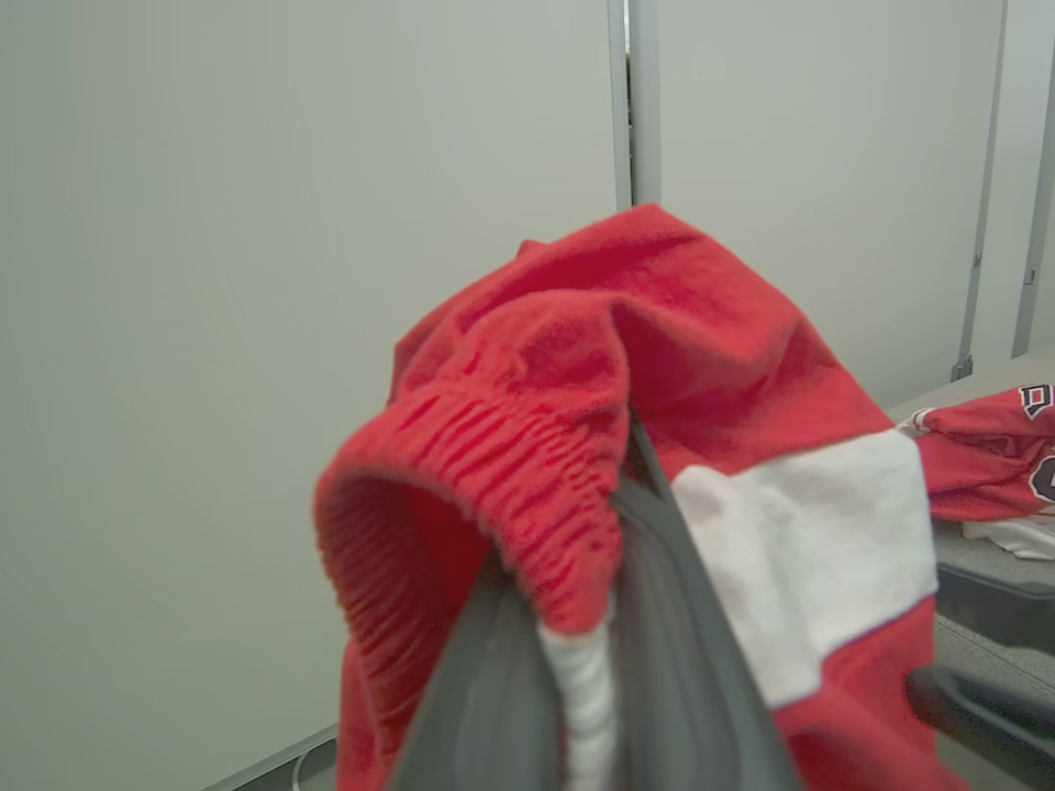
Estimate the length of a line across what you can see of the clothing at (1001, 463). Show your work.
Real size ≈ 14.3 cm
Edges: (968, 536), (1038, 384)
Apparent size = √((1038 − 968)² + (536 − 384)²) = 167 px
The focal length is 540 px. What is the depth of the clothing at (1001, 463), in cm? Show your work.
Distance = focal length × real size ÷ apparent size = 540 × 14.3 ÷ 167 = 46.2 cm
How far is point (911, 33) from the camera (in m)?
1.002
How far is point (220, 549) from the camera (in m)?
0.539
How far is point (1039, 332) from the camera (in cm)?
130.1
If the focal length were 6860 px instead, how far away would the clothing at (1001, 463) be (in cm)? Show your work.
Distance = focal length × real size ÷ apparent size = 6860 × 14.3 ÷ 167 = 587.4 cm
